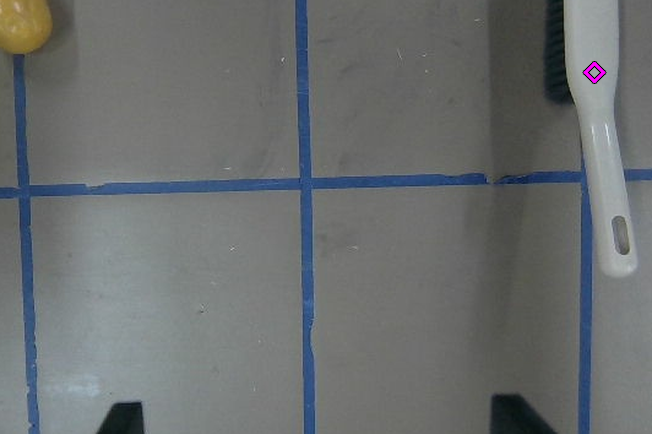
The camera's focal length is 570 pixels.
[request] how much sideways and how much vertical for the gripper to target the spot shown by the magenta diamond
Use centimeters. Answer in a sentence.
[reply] To aim the arm at the spot shown by the magenta diamond, jog it 23cm right and 13cm up.
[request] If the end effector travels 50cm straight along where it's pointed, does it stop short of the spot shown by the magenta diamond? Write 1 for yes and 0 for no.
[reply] 0
